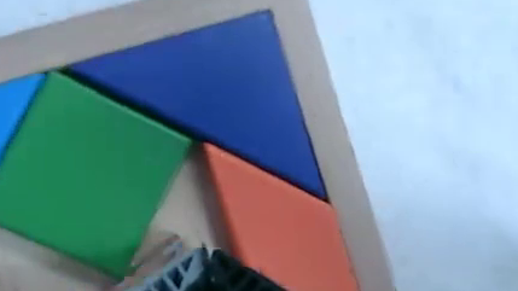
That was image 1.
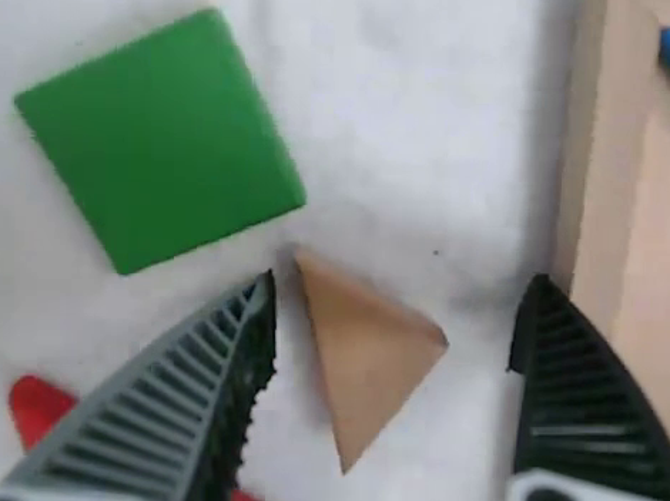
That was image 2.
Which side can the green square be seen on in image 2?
Left
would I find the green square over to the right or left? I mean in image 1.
Left
